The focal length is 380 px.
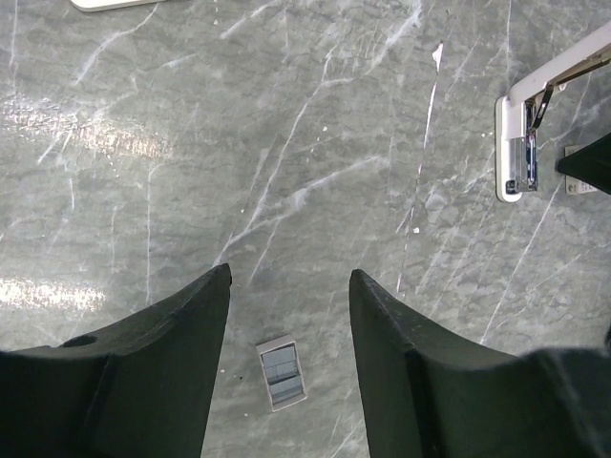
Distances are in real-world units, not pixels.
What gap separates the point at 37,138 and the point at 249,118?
139mm

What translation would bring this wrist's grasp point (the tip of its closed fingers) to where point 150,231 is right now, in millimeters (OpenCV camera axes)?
(-103, -18, 114)

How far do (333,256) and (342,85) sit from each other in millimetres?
142

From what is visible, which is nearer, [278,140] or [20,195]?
[20,195]

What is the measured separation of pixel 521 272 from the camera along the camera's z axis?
1.335 feet

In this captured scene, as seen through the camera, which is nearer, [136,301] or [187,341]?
[187,341]

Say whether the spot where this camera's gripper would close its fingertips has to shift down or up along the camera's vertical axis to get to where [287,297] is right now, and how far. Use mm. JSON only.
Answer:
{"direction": "down", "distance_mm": 36}

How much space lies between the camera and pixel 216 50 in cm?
26.9

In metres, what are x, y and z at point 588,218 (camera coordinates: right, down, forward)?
(0.340, -0.016, 0.442)

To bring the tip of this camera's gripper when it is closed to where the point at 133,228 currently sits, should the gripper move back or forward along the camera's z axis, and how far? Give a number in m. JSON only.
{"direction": "forward", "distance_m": 0.109}

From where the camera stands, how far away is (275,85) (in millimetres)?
287

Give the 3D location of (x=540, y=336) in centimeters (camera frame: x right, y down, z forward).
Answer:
(27.4, 12.2, 42.8)

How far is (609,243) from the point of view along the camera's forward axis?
0.462 meters

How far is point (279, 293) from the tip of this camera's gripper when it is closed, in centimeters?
15.8

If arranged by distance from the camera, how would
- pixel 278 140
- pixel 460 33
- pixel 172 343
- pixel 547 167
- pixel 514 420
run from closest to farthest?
pixel 514 420
pixel 172 343
pixel 278 140
pixel 460 33
pixel 547 167

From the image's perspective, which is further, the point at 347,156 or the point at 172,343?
the point at 347,156

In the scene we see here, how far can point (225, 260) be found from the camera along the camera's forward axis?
0.285m

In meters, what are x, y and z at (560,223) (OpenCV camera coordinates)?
(0.295, -0.009, 0.425)

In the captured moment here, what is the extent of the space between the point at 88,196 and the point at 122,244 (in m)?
0.039

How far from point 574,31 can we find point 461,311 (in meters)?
0.331

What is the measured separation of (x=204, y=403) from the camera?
115 millimetres

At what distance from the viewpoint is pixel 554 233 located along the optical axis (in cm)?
42.1

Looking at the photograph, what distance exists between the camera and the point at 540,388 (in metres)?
0.035

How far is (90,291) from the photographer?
0.252 metres

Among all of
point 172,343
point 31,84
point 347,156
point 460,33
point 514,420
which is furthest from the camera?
point 460,33

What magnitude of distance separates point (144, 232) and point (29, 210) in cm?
7.0

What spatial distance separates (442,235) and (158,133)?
0.266m
